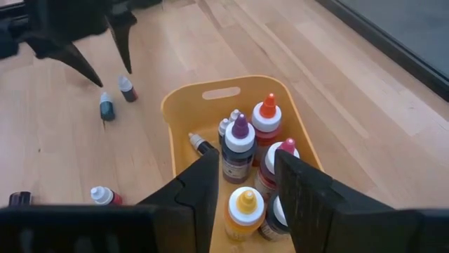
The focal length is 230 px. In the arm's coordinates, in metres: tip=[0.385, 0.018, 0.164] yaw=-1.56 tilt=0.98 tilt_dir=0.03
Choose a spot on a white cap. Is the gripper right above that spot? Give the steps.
White cap: at (245, 220)
Going straight down, the gripper lands at: (242, 210)
Gap right in the image ≈ 0.002 m
Gap up in the image ≈ -0.006 m
Image right, in the arm's axes = (cos(yaw), sin(yaw)) = (cos(-1.56), sin(-1.56)) = (0.011, -1.000)
Image up, in the arm's axes = (-sin(yaw), cos(yaw)) = (1.000, 0.011)
Move = gap right × image right + gap up × image up = 0.002 × (0.011, -1.000) + (-0.006) × (1.000, 0.011) = (-0.006, -0.002) m
Target = tip + move = (0.385, 0.018) + (-0.006, -0.002) = (0.379, 0.016) m
Distance to move = √((-0.006)² + (-0.002)²) = 0.006 m
Lined up (within 0.02 m)? 0.006 < 0.02, so yes
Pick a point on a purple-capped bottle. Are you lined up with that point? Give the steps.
Purple-capped bottle: at (239, 140)
Going straight down, the gripper lands at: (242, 210)
Gap right in the image ≈ 0.000 m
Gap up in the image ≈ 0.059 m
Image right, in the arm's axes = (cos(yaw), sin(yaw)) = (cos(-1.56), sin(-1.56)) = (0.011, -1.000)
Image up, in the arm's axes = (-sin(yaw), cos(yaw)) = (1.000, 0.011)
Move = gap right × image right + gap up × image up = 0.000 × (0.011, -1.000) + 0.059 × (1.000, 0.011) = (0.059, 0.001) m
Target = tip + move = (0.385, 0.018) + (0.059, 0.001) = (0.444, 0.019) m
Distance to move = √(0.059² + 0.001²) = 0.059 m
Lined up (within 0.02 m)? 0.059 ≥ 0.02, so no
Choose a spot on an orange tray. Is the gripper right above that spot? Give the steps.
Orange tray: at (201, 102)
Going straight down, the gripper lands at: (242, 210)
Gap right in the image ≈ -0.043 m
Gap up in the image ≈ 0.137 m
Image right, in the arm's axes = (cos(yaw), sin(yaw)) = (cos(-1.56), sin(-1.56)) = (0.011, -1.000)
Image up, in the arm's axes = (-sin(yaw), cos(yaw)) = (1.000, 0.011)
Move = gap right × image right + gap up × image up = -0.043 × (0.011, -1.000) + 0.137 × (1.000, 0.011) = (0.137, 0.045) m
Target = tip + move = (0.385, 0.018) + (0.137, 0.045) = (0.522, 0.063) m
Distance to move = √(0.137² + 0.045²) = 0.144 m
Lined up (within 0.02 m)? 0.144 ≥ 0.02, so no
